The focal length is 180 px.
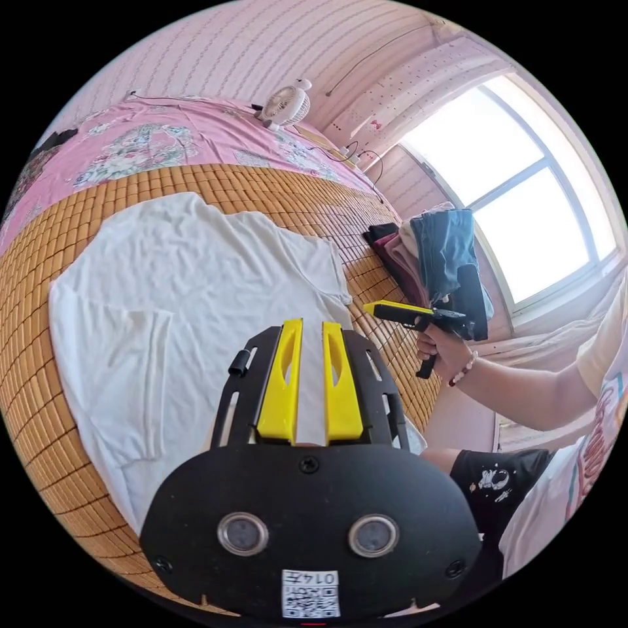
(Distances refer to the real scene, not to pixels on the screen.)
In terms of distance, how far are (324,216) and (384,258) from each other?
0.200 meters

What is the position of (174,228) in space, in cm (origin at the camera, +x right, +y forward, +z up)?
(-19.9, 19.0, 12.8)

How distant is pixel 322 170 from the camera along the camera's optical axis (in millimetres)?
560

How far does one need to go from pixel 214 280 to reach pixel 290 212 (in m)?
0.235

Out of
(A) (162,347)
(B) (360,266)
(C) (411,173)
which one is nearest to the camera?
(A) (162,347)

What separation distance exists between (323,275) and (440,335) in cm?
21.8

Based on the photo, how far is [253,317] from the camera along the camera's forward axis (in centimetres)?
22.1

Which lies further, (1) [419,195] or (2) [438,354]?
(1) [419,195]

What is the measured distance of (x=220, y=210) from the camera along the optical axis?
0.829 feet

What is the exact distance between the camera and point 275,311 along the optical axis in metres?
0.242

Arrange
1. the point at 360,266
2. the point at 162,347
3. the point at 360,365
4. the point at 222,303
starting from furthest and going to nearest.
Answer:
the point at 360,266 → the point at 222,303 → the point at 162,347 → the point at 360,365

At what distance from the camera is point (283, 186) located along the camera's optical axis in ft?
1.227

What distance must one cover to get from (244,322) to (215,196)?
25.3 centimetres

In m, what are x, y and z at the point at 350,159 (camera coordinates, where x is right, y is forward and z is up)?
(0.186, 0.792, 0.906)

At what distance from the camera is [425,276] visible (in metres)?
0.420

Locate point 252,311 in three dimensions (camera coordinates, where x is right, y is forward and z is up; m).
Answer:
(-0.082, 0.223, 0.011)

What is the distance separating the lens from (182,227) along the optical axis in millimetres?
198

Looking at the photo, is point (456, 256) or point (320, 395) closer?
point (320, 395)

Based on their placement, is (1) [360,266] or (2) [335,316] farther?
(1) [360,266]

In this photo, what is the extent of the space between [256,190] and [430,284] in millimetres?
472

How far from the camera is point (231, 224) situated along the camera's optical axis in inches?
9.78

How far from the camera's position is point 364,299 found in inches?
14.25

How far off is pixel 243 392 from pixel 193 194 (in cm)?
32.9
